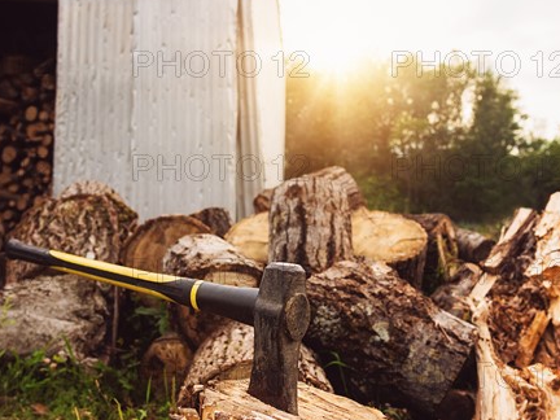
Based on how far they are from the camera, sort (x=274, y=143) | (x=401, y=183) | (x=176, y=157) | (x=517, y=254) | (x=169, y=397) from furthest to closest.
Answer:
(x=401, y=183), (x=274, y=143), (x=176, y=157), (x=517, y=254), (x=169, y=397)

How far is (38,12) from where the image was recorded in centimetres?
753

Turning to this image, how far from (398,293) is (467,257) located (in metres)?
2.32

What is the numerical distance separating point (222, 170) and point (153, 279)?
3501 millimetres

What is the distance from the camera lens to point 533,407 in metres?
1.99

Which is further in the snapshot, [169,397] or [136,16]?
[136,16]

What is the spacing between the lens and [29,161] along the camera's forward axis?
6.38 metres

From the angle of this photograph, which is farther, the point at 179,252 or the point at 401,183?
the point at 401,183

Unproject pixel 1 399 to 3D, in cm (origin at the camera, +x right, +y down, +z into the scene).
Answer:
(-137, 94, 248)

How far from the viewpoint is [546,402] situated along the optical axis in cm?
198

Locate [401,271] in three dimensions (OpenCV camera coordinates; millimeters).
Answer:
(767, 392, 3310)

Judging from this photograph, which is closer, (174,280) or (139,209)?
(174,280)

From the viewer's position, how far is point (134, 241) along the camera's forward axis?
10.7 feet

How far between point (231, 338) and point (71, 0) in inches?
193

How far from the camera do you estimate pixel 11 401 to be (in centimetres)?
249

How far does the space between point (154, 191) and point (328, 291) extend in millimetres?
3516

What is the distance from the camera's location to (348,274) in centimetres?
256

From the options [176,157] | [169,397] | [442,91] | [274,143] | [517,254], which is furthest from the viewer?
[442,91]

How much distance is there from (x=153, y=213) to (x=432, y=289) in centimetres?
304

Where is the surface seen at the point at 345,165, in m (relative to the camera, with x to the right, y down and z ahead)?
(2.41, -1.65, 19.30)

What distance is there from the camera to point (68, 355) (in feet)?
8.97

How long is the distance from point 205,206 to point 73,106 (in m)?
1.86

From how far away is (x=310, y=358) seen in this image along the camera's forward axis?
2247mm
